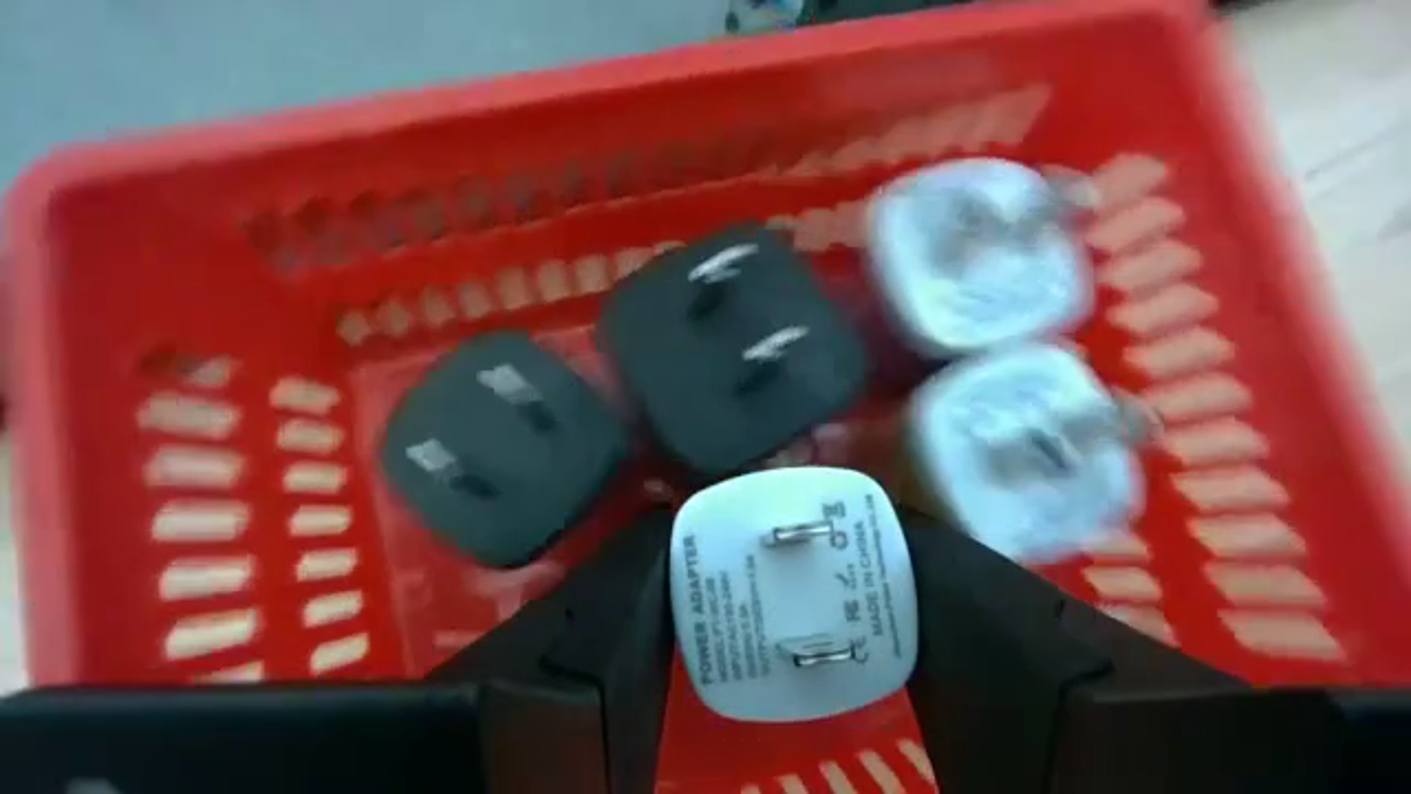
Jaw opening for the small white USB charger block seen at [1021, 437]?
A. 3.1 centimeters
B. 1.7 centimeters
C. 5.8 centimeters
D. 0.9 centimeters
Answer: A
